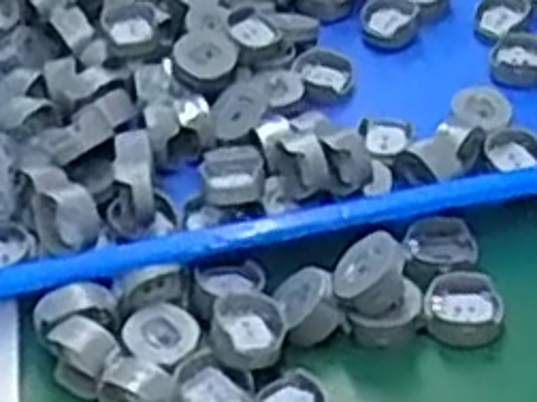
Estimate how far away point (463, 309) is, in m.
0.475
